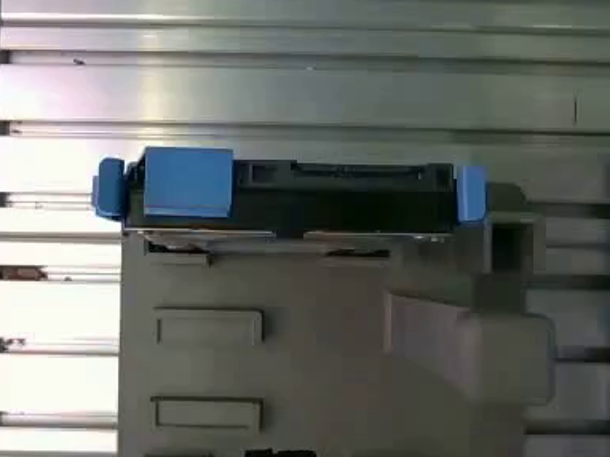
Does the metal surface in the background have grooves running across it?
Yes, it has several long grooves running across it.
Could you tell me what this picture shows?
A black device with blue plastic parts sits in a grey holder on a ridged metal surface.
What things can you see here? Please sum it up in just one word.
Hardware
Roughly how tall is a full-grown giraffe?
About 5 metres
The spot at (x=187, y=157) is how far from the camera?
18.6cm.
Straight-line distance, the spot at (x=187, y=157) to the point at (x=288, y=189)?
3.2cm.
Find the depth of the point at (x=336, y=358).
33.7cm.
